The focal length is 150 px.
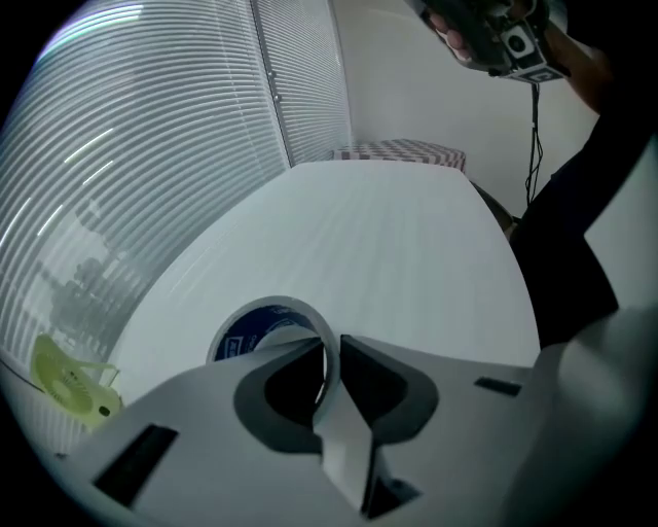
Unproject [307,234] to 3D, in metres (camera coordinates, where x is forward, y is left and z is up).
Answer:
(0.240, 0.035, 0.046)

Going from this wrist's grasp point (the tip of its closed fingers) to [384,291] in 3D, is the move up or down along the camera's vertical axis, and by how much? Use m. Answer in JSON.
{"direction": "up", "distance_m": 0.024}

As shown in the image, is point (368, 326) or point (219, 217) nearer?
point (368, 326)

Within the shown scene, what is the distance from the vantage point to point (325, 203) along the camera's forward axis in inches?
11.88

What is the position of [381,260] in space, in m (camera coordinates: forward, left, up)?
(0.182, -0.062, 0.003)

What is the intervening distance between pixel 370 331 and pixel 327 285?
6.8cm

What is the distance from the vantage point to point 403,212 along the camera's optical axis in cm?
24.3

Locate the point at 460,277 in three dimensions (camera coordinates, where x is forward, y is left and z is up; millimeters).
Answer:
(147, -149, -16)

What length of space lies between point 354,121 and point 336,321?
1.794 metres

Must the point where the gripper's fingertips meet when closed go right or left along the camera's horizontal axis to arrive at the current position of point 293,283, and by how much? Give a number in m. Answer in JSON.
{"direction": "left", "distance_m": 0.052}

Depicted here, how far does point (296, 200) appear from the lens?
13.18 inches

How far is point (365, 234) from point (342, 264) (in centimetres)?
6.4

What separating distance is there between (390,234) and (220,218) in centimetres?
41.7

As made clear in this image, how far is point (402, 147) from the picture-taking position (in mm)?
814

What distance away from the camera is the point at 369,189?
1.040ft

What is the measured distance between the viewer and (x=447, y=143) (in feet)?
3.591

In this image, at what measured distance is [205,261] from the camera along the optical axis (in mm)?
242

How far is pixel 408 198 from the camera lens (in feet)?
0.901

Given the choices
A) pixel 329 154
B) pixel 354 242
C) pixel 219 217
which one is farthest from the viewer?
pixel 329 154

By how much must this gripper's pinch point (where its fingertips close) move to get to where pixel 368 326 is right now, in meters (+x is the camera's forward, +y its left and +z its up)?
(0.023, -0.027, -0.005)

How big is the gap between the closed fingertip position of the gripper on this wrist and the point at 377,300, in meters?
0.058

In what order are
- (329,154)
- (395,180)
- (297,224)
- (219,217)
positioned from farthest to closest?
(329,154), (219,217), (395,180), (297,224)

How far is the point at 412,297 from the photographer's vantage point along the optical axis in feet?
0.472

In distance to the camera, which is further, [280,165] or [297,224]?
[280,165]

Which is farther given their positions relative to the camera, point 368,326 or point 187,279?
point 187,279

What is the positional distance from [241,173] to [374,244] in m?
0.498

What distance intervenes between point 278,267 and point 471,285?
238 mm
